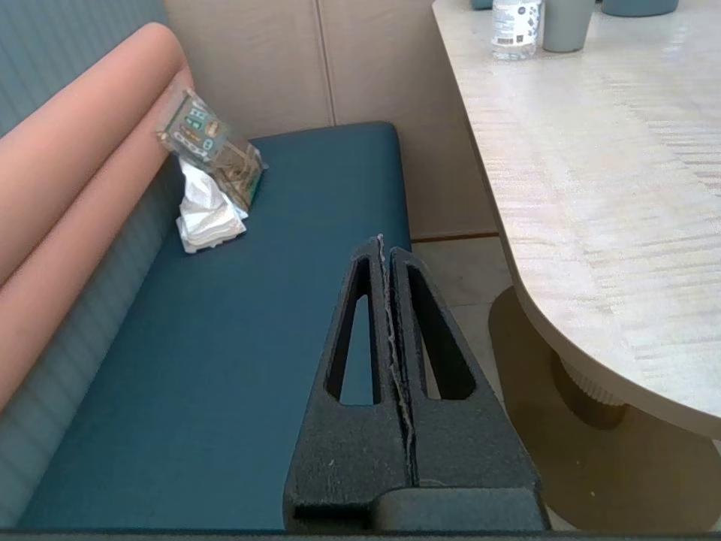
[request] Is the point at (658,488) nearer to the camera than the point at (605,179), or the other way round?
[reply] The point at (605,179).
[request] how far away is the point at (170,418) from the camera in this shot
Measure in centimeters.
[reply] Approximately 69.1 centimetres.
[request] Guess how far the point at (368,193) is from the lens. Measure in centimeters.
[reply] Approximately 110.8 centimetres.
